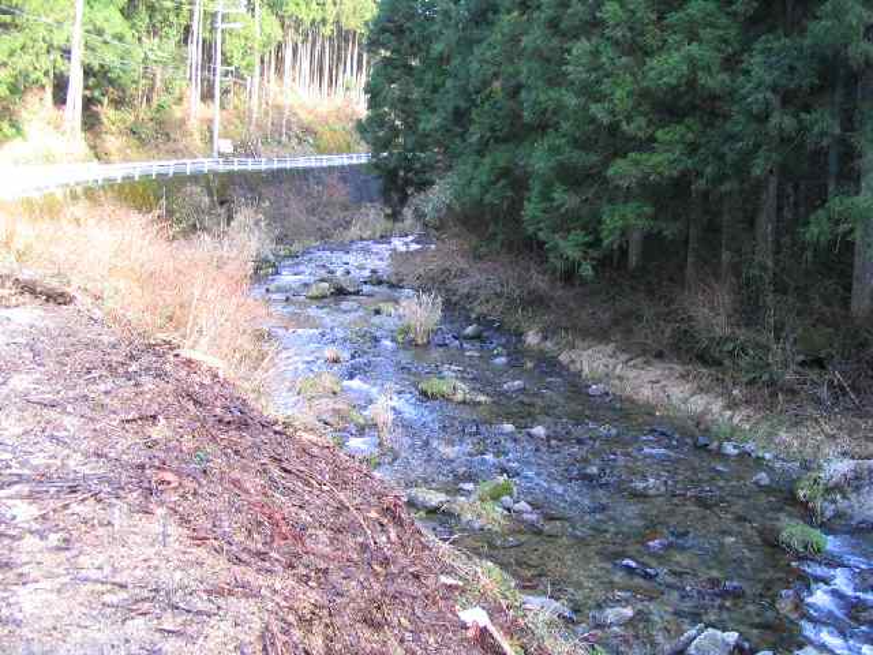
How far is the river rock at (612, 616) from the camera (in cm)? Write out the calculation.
Edge pixels: (589, 617), (634, 614)
Real span: about 33.9 cm
Span in the image = sqrt((634 - 589)^2 + (617 - 614)^2) = 45 px
Focal length: about 880 px
Depth = focal length * real span / span in the image = 880 * 33.9 / 45 = 662.9 cm
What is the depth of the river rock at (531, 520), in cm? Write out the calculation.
Edge pixels: (516, 514), (543, 530)
Real span: about 30.9 cm
Span in the image = sqrt((543 - 516)^2 + (530 - 514)^2) = 31 px
Depth = focal length * real span / span in the image = 880 * 30.9 / 31 = 877.2 cm
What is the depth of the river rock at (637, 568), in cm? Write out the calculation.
Edge pixels: (619, 560), (657, 577)
Real span: about 35.9 cm
Span in the image = sqrt((657 - 619)^2 + (577 - 560)^2) = 42 px
Depth = focal length * real span / span in the image = 880 * 35.9 / 42 = 752.2 cm
